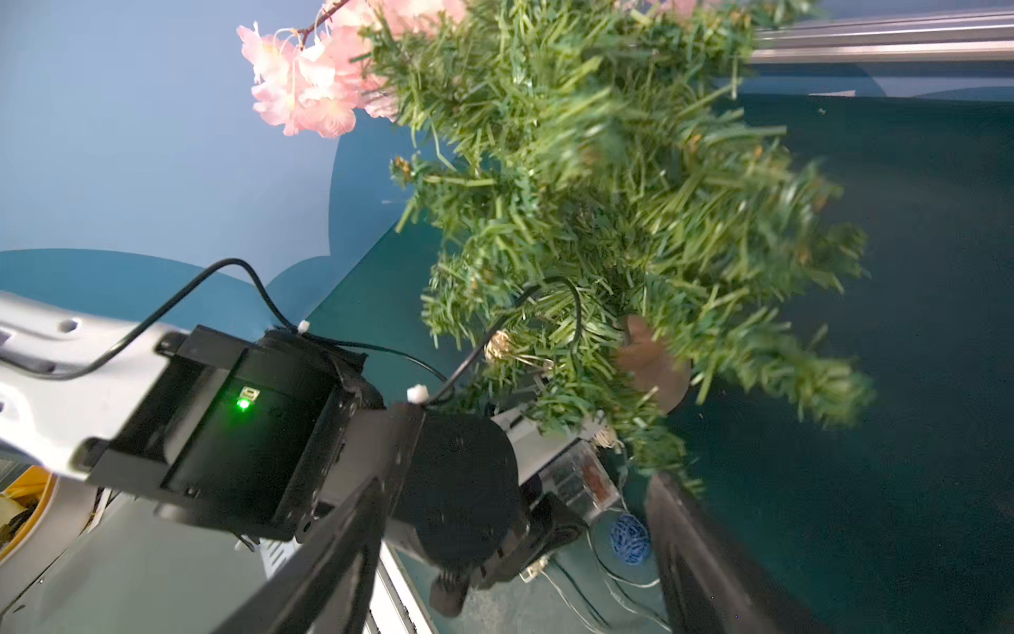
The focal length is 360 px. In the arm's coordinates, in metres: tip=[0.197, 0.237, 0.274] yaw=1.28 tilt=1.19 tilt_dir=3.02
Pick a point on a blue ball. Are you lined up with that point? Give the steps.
Blue ball: at (631, 538)
Going straight down, the gripper lands at: (641, 583)
Offset right in the picture ≈ -0.001 m
Offset up in the picture ≈ 0.029 m
Picture right, in the arm's axes = (cos(yaw), sin(yaw)) = (cos(1.28), sin(1.28)) = (0.287, 0.958)
Picture up, in the arm's axes = (-sin(yaw), cos(yaw)) = (-0.958, 0.287)
Move = offset right × picture right + offset up × picture up = -0.001 × (0.287, 0.958) + 0.029 × (-0.958, 0.287) = (-0.028, 0.007) m
Target = tip + move = (0.197, 0.237) + (-0.028, 0.007) = (0.169, 0.244) m
Length of the move = √((-0.028)² + 0.007²) = 0.029 m
Lined up (within 0.02 m)? 0.029 ≥ 0.02, so no
